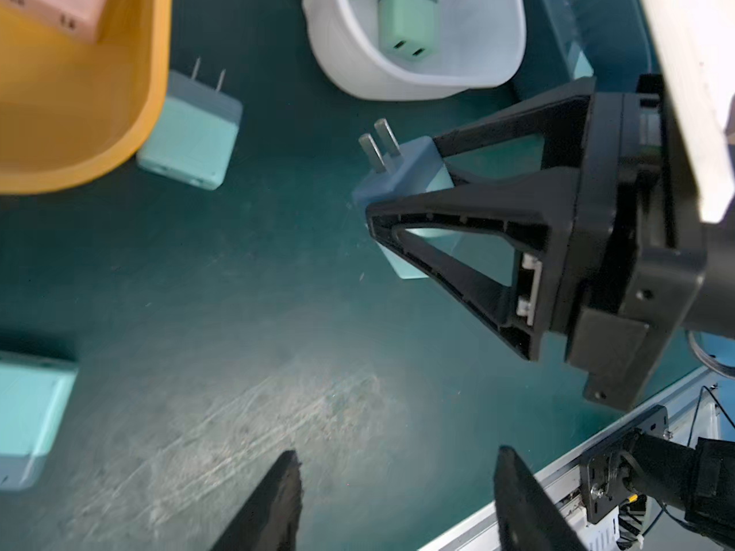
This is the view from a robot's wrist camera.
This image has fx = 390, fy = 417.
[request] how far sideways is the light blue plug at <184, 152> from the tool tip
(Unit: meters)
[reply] left: 0.106 m
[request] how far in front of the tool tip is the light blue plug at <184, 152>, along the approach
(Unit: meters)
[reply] 0.124 m
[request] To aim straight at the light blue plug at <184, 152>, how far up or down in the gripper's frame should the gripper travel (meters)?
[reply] up: 0.034 m
